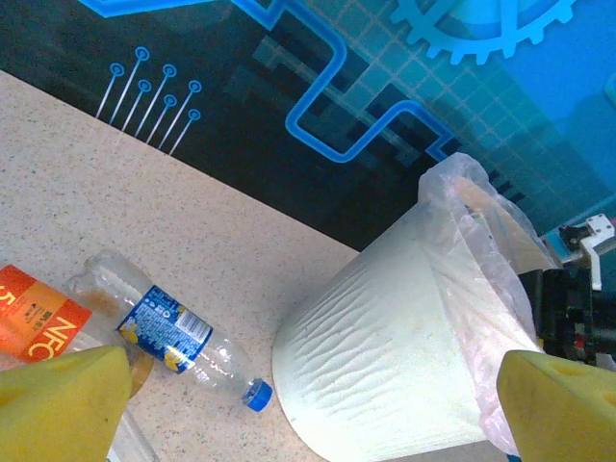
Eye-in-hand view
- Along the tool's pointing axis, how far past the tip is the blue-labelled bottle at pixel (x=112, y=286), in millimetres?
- Approximately 219 millimetres
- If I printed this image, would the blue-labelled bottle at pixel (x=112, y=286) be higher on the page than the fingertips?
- Yes
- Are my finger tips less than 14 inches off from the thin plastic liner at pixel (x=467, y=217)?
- Yes
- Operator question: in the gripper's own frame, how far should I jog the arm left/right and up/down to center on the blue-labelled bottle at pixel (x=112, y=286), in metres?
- Left 0.191 metres and down 0.134 metres
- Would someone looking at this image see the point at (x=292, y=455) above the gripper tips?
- No
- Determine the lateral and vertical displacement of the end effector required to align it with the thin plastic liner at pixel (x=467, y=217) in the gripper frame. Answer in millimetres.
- Right 124 millimetres and down 55 millimetres
